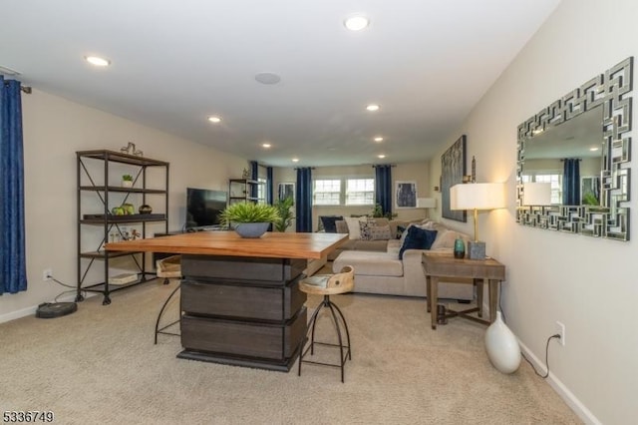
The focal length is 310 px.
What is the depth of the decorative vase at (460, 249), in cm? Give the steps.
Opposite edges: (460, 237), (458, 258)
Physical size ≈ 20.0 cm
Size in the image = √((460 - 458)² + (258 - 237)²) = 21 px
Depth = focal length × physical size / size in the image = 310 × 20.0 / 21 = 295.2 cm
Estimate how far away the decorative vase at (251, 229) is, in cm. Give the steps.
Opposite edges: (233, 227), (269, 227)
Physical size ≈ 28.3 cm
Size in the image = 269 - 233 = 36 px
Depth = focal length × physical size / size in the image = 310 × 28.3 / 36 = 243.7 cm
